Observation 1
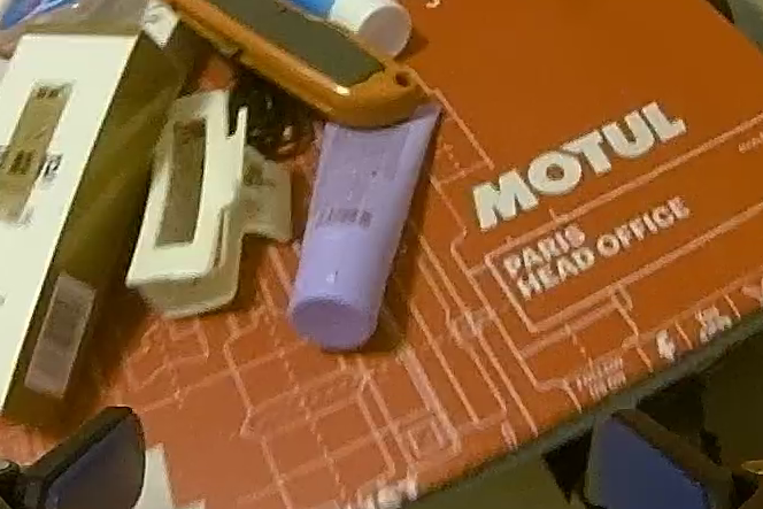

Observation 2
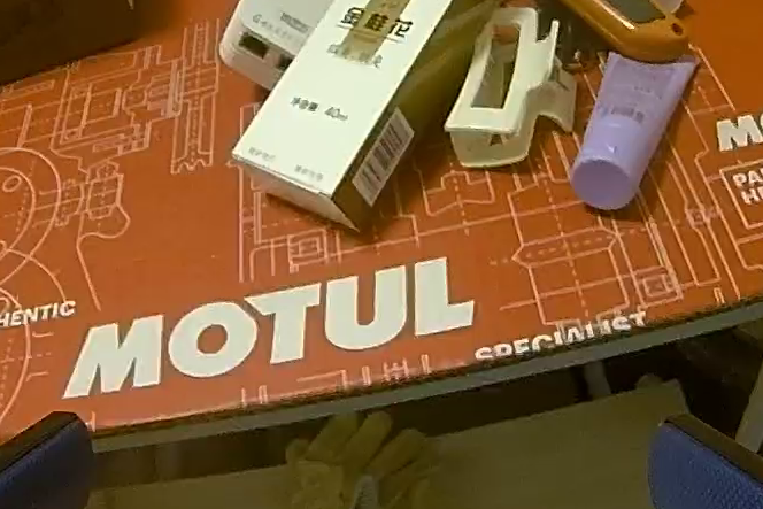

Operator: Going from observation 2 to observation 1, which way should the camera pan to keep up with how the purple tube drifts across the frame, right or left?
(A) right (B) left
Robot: B
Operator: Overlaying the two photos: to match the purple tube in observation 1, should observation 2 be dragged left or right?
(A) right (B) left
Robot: B
